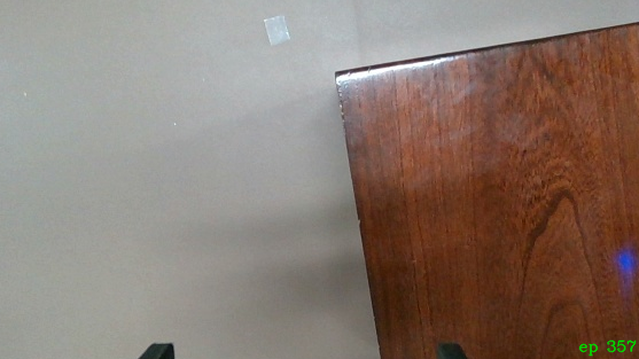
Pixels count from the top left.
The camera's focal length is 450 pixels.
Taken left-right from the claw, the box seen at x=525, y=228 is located 6 in to the right.
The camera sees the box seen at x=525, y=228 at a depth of 13 in.
